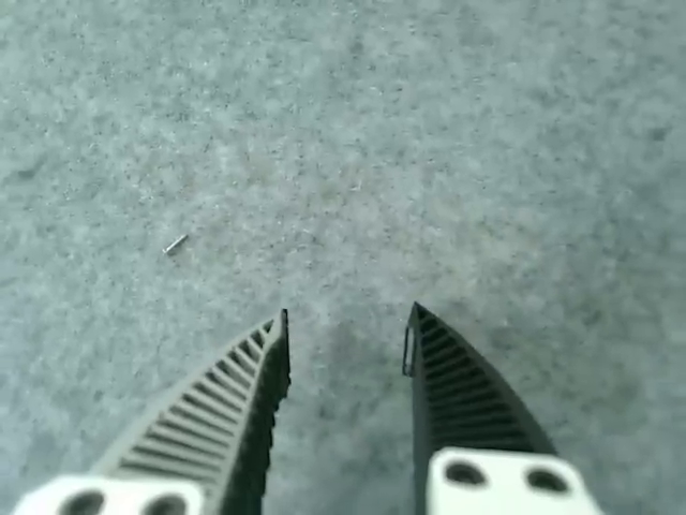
estimated depth of the spot at <236, 276>: 14.7 cm
distance from camera to the spot at <681, 235>: 13.3 cm
the spot at <667, 410> depth: 11.8 cm
